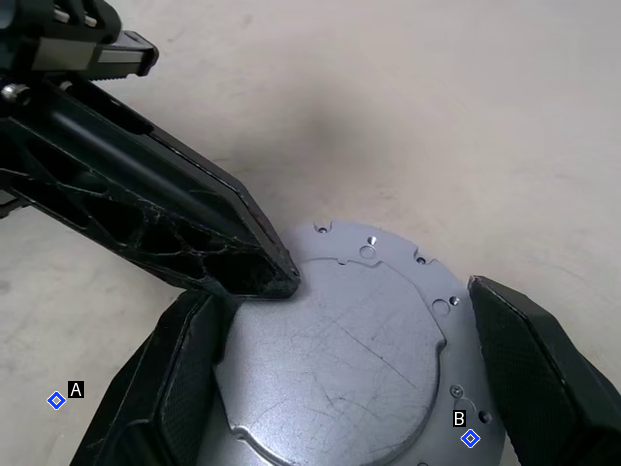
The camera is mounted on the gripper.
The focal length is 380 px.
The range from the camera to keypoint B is 7.9 cm.
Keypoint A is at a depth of 10.3 cm.
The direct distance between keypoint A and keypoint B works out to 10.5 cm.
